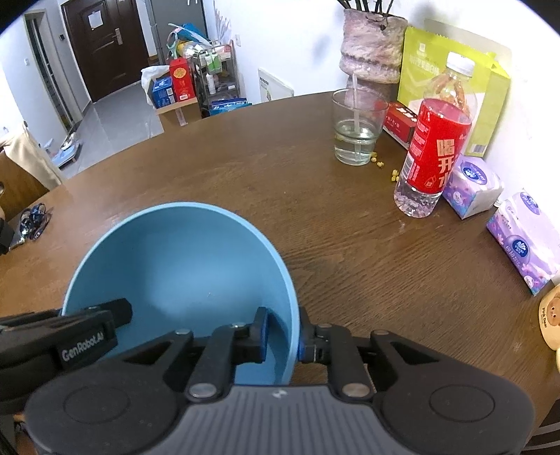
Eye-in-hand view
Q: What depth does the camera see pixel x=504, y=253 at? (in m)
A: Roughly 0.282 metres.
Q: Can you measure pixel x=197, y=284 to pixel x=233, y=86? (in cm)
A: Straight line: 196.0 centimetres.
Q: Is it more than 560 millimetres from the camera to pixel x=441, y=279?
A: no
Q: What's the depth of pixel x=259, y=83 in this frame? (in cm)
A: About 121.7 centimetres.
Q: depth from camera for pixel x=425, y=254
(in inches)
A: About 11.4 inches from the camera.
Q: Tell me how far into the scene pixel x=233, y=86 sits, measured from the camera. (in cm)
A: About 164.4 centimetres.
